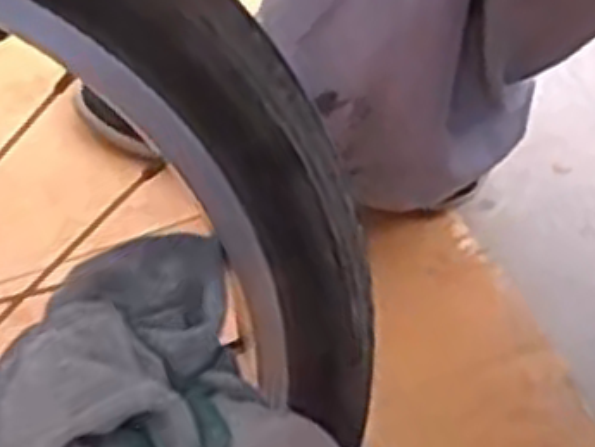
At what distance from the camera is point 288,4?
0.633m

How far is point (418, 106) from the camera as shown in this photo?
2.003 ft

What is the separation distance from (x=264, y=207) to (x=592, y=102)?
49.4 cm

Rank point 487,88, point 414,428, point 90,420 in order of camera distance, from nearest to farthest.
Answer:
point 90,420, point 487,88, point 414,428

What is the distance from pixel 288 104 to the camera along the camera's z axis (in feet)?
1.252

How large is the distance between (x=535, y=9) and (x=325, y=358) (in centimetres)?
21.3

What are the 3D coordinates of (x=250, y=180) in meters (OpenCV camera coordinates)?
(-0.015, -0.014, 0.385)

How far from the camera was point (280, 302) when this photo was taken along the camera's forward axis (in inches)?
16.07

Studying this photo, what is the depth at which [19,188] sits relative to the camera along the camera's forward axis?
0.717m

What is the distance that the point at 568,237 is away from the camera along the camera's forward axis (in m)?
0.779

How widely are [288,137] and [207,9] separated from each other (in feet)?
0.175

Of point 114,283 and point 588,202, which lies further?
point 588,202

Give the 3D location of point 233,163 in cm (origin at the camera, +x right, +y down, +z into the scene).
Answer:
(-2.1, -1.9, 38.0)

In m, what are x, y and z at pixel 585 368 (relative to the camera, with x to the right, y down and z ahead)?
(0.169, 0.085, 0.724)

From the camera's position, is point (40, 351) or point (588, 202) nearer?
point (40, 351)

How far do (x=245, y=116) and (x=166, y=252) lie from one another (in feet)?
0.190

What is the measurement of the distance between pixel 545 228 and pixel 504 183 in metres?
0.040

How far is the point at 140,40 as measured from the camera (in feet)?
1.149

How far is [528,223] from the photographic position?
77.6 cm

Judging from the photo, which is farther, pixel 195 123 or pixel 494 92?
pixel 494 92

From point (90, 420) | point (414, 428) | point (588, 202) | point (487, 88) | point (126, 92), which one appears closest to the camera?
point (90, 420)

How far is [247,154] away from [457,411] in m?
0.353

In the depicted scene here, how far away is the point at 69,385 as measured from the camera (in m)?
0.323
